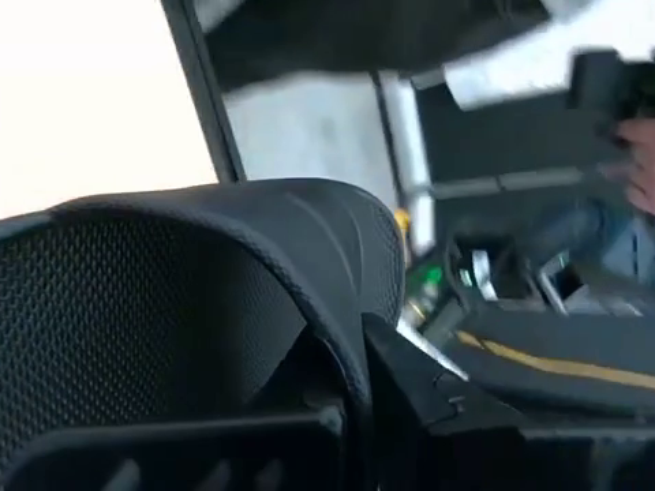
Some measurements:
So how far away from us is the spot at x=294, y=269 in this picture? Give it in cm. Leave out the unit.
7.1
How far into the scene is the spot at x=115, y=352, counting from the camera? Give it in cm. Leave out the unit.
10.2
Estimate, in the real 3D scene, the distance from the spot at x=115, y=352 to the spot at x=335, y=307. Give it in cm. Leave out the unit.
5.9
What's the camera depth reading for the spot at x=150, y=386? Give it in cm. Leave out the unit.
10.8
